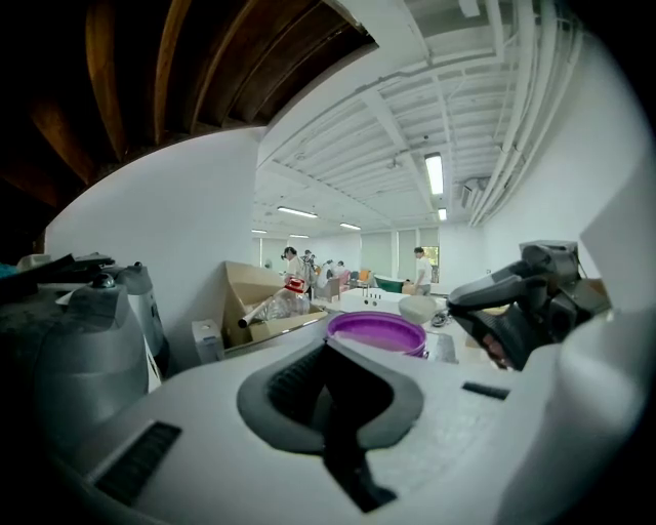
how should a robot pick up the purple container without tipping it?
grip it firmly by the rim and lift it slowly while keeping it level.

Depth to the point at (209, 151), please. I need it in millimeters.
936

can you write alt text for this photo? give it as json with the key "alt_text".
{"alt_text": "fisheye view of a white workshop room with a purple container, an open cardboard box and people in the background"}

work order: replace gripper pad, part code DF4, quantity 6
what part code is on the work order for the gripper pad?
the part code is DF4.

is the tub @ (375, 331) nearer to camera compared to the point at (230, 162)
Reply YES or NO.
YES

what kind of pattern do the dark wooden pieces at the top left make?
a row of roughly parallel beams

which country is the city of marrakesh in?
marrakesh is in morocco.

